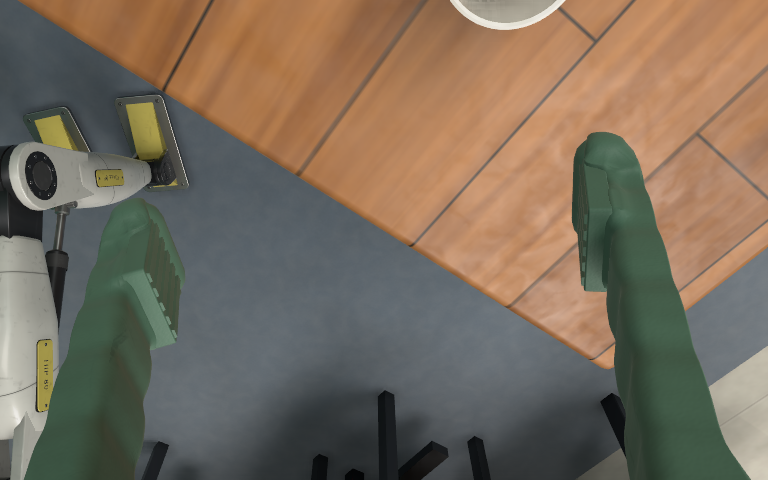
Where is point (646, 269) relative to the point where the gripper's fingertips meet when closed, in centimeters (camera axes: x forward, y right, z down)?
(-6.2, 5.9, 1.5)

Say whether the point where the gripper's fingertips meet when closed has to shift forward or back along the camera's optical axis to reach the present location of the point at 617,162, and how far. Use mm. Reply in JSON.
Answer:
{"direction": "back", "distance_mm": 26}

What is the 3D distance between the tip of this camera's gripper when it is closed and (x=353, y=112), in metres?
0.311

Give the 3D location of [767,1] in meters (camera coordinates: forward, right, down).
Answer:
(0.431, 0.298, -0.185)

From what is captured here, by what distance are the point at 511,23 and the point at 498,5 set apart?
0.055 metres

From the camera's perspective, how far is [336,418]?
1732 millimetres

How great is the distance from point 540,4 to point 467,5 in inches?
1.83

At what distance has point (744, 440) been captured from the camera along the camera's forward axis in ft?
6.066

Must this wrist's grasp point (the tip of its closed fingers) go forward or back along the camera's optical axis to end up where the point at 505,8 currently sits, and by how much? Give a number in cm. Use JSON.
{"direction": "forward", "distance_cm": 20.3}

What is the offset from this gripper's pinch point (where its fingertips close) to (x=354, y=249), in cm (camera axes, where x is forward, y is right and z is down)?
(123.0, -7.0, 3.3)

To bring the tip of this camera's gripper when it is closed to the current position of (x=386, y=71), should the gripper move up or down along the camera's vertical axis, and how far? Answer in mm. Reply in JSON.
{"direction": "up", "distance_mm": 128}

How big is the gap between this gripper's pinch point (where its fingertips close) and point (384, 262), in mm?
1254

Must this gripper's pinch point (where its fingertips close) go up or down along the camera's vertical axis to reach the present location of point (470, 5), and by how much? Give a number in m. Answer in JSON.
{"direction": "up", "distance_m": 0.149}

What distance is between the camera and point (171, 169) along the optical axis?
1238 mm

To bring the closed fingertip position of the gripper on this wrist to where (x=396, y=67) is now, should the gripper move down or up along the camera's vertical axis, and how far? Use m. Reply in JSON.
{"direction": "up", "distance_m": 0.131}

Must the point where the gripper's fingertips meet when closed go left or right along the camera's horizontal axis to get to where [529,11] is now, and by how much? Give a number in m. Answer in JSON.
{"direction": "right", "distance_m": 0.098}

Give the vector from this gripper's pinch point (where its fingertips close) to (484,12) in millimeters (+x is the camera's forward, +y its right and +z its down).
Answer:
(192, 71, -141)

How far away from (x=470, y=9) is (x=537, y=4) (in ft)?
0.143

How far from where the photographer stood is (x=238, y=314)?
1.508 meters

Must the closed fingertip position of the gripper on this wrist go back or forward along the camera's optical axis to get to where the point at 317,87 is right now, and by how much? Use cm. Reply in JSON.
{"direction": "forward", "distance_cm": 28.2}
